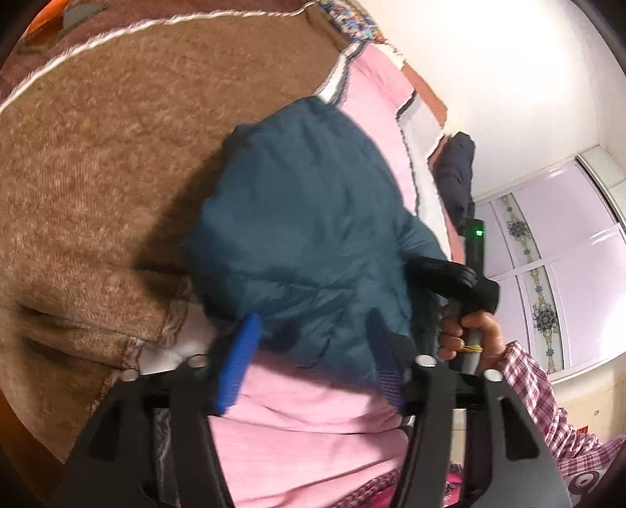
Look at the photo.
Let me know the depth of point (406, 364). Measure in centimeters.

7.4 cm from the camera.

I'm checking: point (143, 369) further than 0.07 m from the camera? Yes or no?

Yes.

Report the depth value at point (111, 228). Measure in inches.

It's roughly 4.9 in from the lens.

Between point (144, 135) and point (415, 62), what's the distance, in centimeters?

165.6 cm

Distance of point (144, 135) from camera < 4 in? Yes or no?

No.

